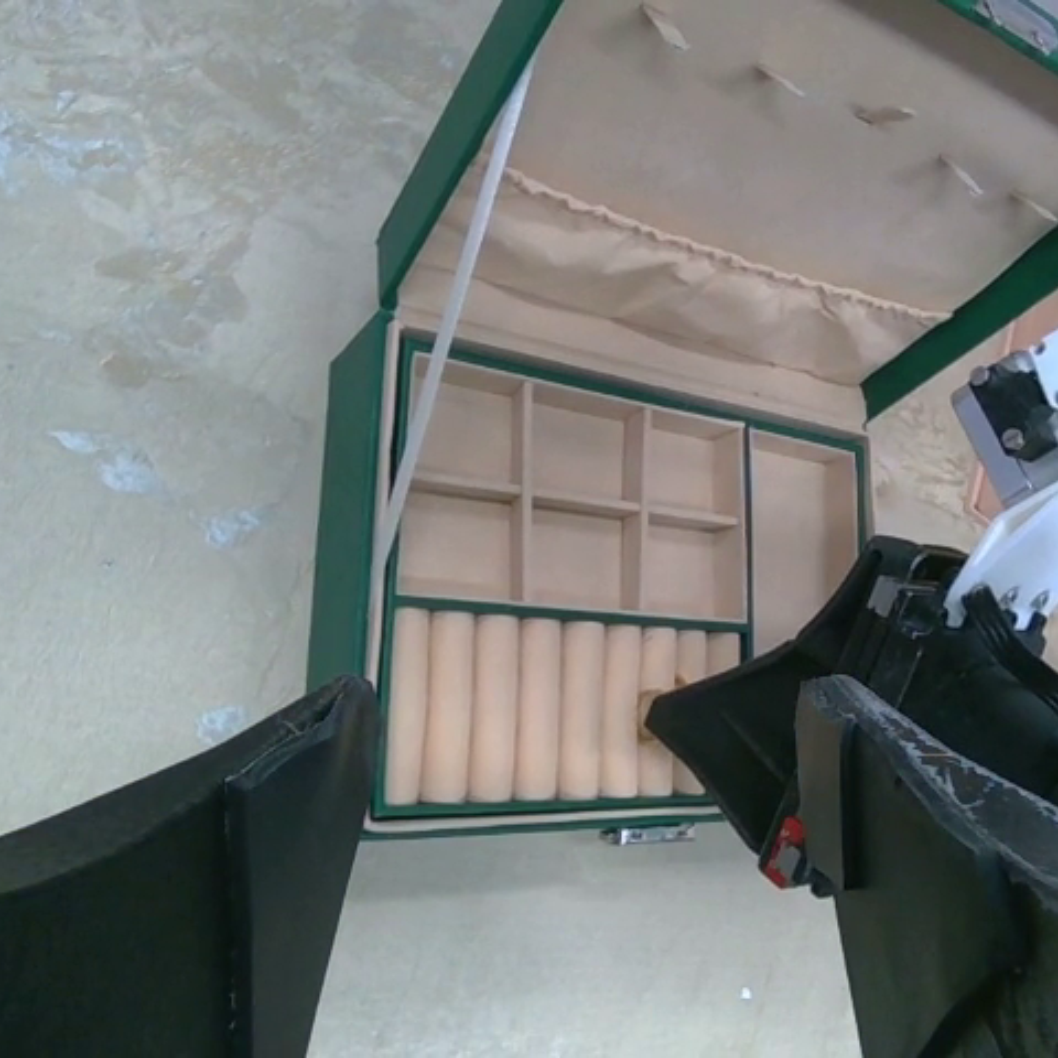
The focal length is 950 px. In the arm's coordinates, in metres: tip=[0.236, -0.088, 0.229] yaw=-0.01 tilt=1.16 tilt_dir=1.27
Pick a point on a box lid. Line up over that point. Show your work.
Box lid: pixel (818, 177)
Going straight down, the gripper lands at: (279, 736)
Error right in the image ≈ 0.121 m
Error up in the image ≈ 0.179 m
Image right, in the arm's axes = (cos(yaw), sin(yaw)) = (cos(-0.01), sin(-0.01)) = (1.000, -0.010)
Image up, in the arm's axes = (-sin(yaw), cos(yaw)) = (0.010, 1.000)
Move = error right × image right + error up × image up = 0.121 × (1.000, -0.010) + 0.179 × (0.010, 1.000) = (0.123, 0.178) m
New position = tip + move = (0.236, -0.088) + (0.123, 0.178) = (0.359, 0.090) m
Length of the move = √(0.123² + 0.178²) = 0.216 m
Lined up to begin with (within 0.02 m)? 0.216 ≥ 0.02, so no
